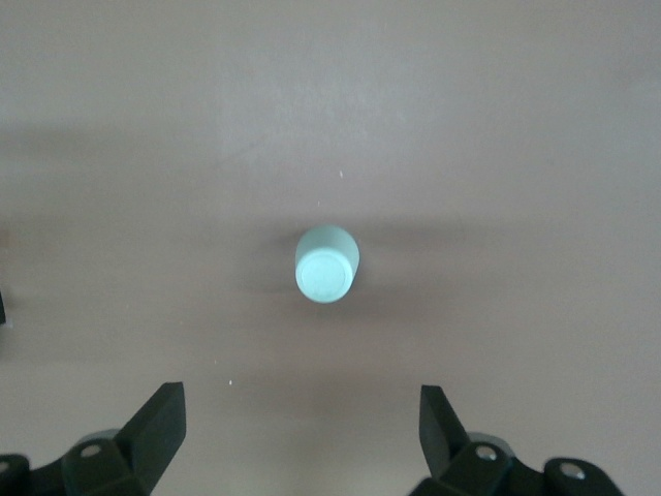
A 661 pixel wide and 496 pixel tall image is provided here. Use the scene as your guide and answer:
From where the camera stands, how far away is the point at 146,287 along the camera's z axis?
19.21 inches

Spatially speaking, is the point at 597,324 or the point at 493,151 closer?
the point at 493,151

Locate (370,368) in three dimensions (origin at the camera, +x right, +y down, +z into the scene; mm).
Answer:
(47, 151, 507)

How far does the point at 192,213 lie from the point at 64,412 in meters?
0.332

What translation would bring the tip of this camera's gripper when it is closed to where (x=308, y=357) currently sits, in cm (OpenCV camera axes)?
(-2.0, 7.6, 34.1)

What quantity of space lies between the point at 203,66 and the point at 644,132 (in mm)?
489

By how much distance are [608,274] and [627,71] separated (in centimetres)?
22.5

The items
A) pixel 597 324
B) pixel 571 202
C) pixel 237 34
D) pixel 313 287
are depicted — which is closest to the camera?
pixel 313 287

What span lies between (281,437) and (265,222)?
290mm

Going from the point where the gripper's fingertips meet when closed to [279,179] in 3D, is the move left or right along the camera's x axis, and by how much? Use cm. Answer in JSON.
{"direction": "left", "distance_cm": 5.0}

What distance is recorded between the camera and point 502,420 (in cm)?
51.9

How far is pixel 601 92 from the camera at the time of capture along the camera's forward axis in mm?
428

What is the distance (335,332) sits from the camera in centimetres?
49.6

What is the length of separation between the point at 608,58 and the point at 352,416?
0.510 meters

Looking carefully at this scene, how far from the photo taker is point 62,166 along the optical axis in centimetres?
45.7

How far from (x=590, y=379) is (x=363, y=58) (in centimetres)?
48.0

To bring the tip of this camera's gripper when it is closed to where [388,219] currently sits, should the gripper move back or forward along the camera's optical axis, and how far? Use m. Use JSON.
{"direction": "forward", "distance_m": 0.300}

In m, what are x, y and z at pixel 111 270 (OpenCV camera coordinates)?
(-0.271, 0.025, 0.484)

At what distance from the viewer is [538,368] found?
502 mm

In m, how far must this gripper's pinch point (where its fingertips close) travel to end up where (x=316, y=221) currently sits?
0.316

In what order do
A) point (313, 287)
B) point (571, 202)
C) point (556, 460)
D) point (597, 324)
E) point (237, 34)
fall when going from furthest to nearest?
point (597, 324), point (571, 202), point (237, 34), point (313, 287), point (556, 460)

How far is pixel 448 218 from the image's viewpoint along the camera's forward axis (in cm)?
46.2

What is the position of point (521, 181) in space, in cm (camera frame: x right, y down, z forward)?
(21.3, -7.7, 45.1)

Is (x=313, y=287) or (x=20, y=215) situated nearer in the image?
(x=313, y=287)

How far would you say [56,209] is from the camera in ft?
1.537

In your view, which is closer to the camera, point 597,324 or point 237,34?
point 237,34

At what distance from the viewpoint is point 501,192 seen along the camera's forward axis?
1.490 feet
